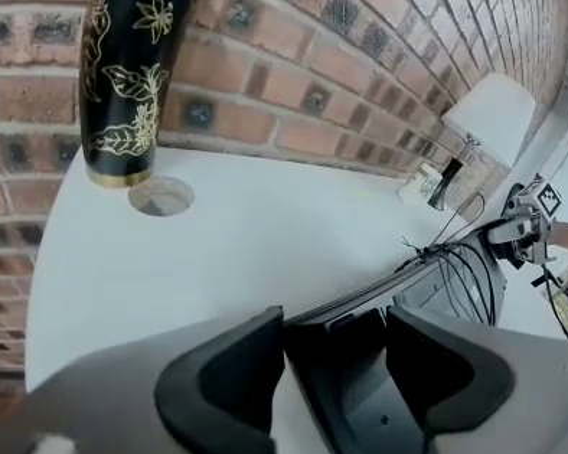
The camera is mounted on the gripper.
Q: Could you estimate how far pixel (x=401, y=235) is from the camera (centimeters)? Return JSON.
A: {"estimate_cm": 30}
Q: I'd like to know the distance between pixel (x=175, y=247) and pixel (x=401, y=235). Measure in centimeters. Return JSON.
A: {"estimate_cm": 30}
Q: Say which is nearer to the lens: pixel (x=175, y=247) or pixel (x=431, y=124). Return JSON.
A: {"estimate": "pixel (x=175, y=247)"}
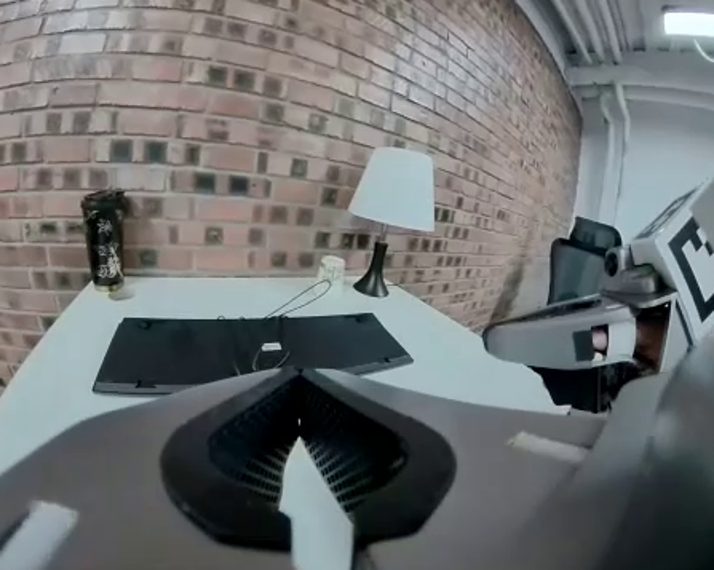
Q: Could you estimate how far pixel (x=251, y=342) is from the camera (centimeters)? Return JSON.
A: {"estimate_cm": 31}
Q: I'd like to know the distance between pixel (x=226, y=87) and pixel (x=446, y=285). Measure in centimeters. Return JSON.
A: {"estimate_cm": 108}
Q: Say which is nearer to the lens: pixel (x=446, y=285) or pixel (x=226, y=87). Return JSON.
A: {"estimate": "pixel (x=226, y=87)"}
